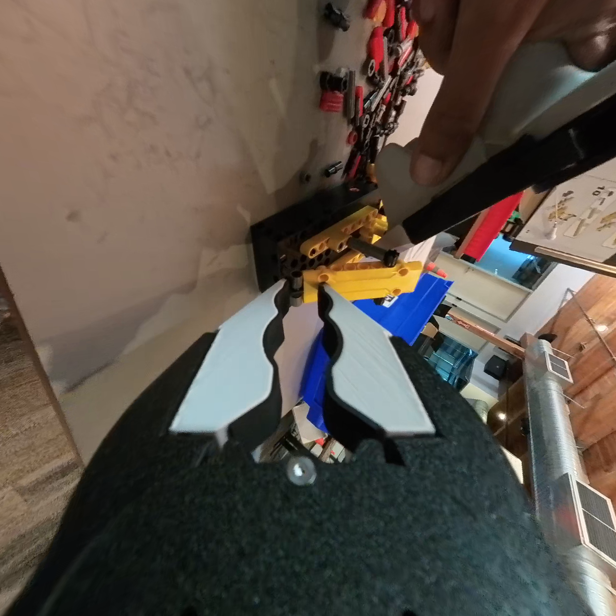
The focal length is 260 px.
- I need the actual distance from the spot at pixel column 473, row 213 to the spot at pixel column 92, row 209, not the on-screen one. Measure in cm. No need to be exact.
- 14 centimetres.
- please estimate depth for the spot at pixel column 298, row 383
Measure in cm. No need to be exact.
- 40 centimetres.
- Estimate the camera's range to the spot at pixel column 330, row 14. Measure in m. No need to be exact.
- 0.12 metres.
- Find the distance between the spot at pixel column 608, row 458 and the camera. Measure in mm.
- 3307 millimetres.
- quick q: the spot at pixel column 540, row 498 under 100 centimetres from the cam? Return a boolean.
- False
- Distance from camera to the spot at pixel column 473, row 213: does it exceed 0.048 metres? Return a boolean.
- True
